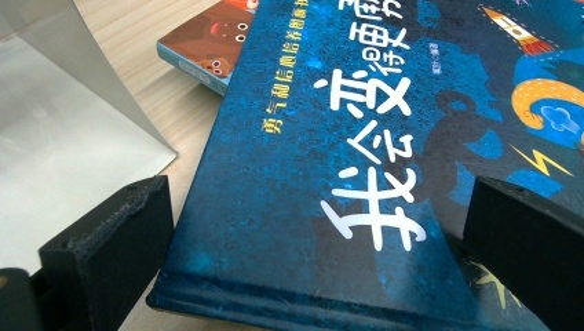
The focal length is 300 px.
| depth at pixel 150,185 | 0.075 m |
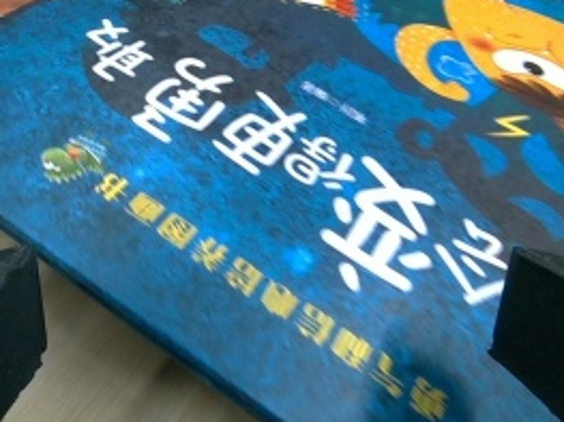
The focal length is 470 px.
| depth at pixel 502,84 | 0.179 m |
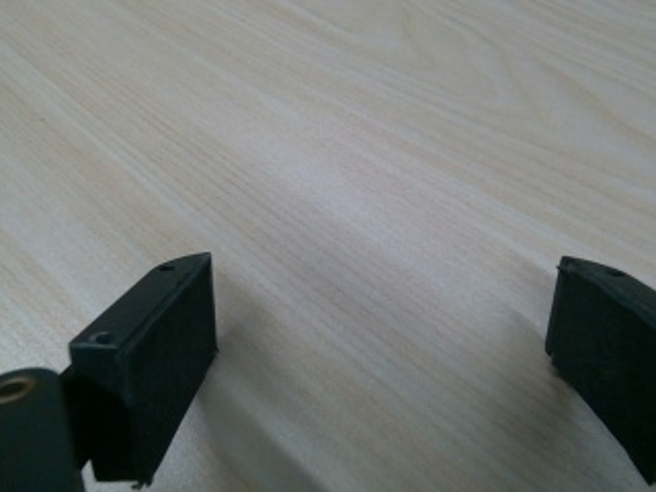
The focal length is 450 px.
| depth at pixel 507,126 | 0.134 m |
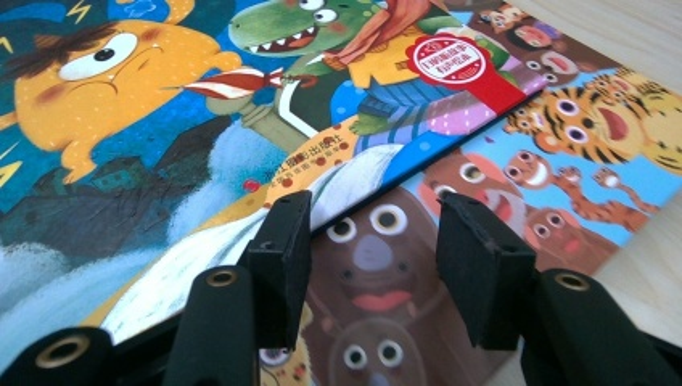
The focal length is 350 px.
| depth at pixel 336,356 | 0.095 m |
